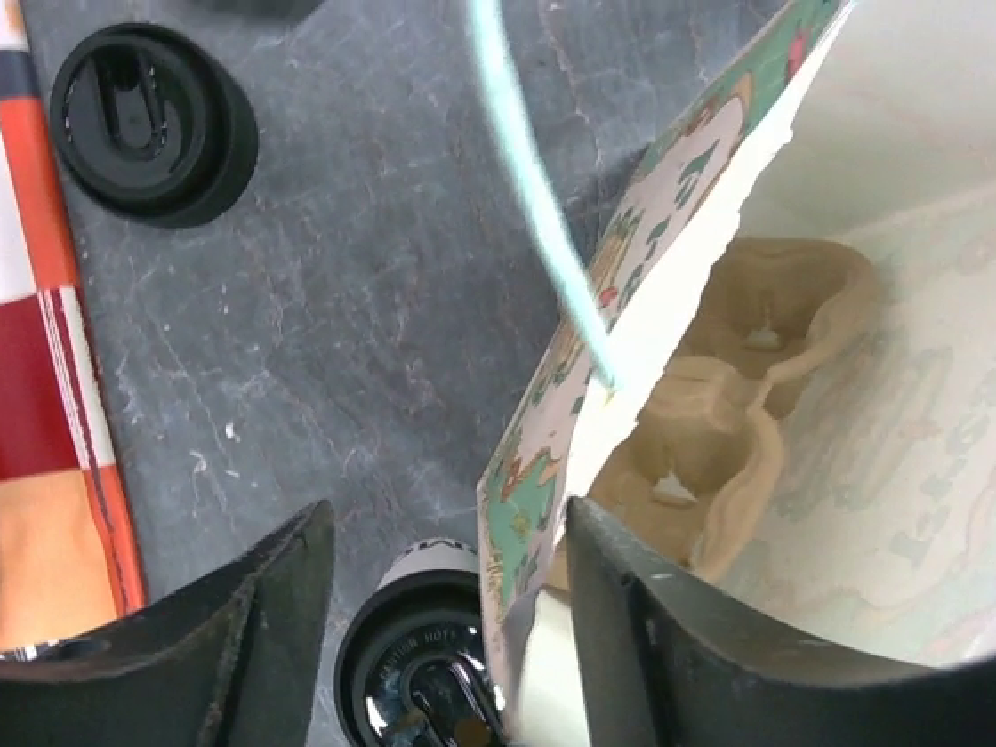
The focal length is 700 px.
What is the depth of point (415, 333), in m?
0.37
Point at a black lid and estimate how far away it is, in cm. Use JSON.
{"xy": [152, 123], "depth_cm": 31.6}
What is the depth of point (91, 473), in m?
0.36
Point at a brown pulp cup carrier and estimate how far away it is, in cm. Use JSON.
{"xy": [744, 369], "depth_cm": 35.8}
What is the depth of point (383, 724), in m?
0.27
